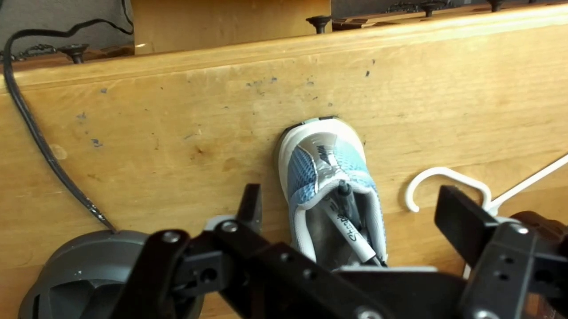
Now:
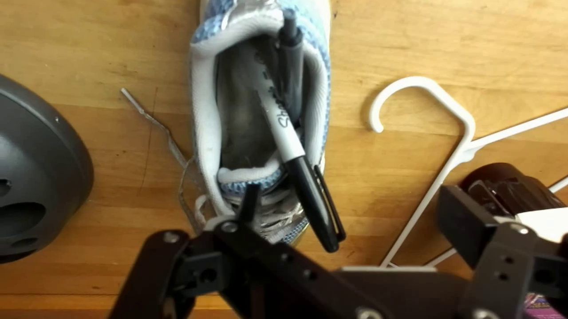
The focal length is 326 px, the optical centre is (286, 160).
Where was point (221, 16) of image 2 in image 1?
[312, 184]
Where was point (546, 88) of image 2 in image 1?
[534, 151]
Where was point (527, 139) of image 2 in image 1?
[536, 189]
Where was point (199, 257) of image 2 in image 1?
on the gripper
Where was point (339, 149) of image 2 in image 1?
[388, 230]
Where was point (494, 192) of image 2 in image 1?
hidden
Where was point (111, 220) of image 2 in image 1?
out of view
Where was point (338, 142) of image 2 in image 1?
[387, 225]
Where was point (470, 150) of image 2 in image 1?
[493, 208]
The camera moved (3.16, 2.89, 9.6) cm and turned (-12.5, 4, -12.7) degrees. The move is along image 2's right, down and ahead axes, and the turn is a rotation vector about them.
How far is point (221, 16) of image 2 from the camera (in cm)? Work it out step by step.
Same point in image 1: (312, 184)
Lens distortion: small
Corrected for the turn = (312, 184) rotated by (12.5, -4, 12.7) degrees = (291, 116)
Parallax in y = 116 − 16 = 100 px
Pixels from centre = 116 − 160 = -44 px
Depth = (focal length × move down − pixels from centre × move ahead) / parallax = (326 × 2.89 − (-44) × 9.6) / 100 = (942.14 − (-422.4)) / 100 = 1364.54 / 100 = 13.6 cm
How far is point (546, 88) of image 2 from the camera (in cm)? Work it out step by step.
Same point in image 1: (534, 151)
Lens distortion: small
Corrected for the turn = (534, 151) rotated by (12.5, -4, 12.7) degrees = (506, 132)
Parallax in y = 132 − 88 = 44 px
Pixels from centre = 132 − 160 = -28 px
Depth = (focal length × move down − pixels from centre × move ahead) / parallax = (326 × 2.89 − (-28) × 9.6) / 44 = (942.14 − (-268.8)) / 44 = 1210.94 / 44 = 27.5 cm
